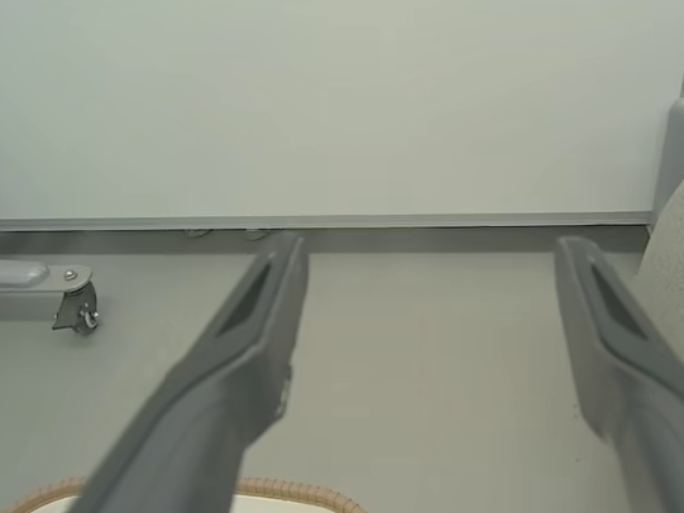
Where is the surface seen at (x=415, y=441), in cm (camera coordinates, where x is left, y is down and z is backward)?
(-7.6, 18.7, -64.2)

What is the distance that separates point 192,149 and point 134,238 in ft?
0.843

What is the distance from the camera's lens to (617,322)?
0.086 metres

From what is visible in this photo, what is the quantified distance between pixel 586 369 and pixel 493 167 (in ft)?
2.252

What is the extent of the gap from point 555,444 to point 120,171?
0.628m

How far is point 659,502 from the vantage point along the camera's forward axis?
66 mm

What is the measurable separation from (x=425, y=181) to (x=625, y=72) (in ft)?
0.876

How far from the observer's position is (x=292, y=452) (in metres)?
0.658

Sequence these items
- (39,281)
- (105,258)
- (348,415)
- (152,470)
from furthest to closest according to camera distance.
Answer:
(105,258) > (39,281) > (348,415) > (152,470)

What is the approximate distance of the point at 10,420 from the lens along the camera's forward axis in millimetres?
752

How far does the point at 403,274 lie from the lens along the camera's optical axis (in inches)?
33.00

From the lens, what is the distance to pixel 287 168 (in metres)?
0.799

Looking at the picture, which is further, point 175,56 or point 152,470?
point 175,56

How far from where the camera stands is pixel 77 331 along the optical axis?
2.764ft

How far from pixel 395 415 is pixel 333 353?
119 mm

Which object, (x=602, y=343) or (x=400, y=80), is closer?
(x=602, y=343)

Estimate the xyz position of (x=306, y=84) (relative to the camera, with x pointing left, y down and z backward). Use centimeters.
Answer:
(4.0, -20.2, -72.1)

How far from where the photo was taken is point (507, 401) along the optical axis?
25.95 inches

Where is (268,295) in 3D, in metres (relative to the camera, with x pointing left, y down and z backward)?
(0.011, 0.006, -0.098)

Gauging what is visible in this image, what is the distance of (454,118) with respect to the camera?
2.347 ft

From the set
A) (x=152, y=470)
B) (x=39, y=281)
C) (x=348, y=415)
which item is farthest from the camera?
(x=39, y=281)

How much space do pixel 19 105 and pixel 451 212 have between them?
1.846ft

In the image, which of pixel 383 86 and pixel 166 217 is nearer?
pixel 383 86
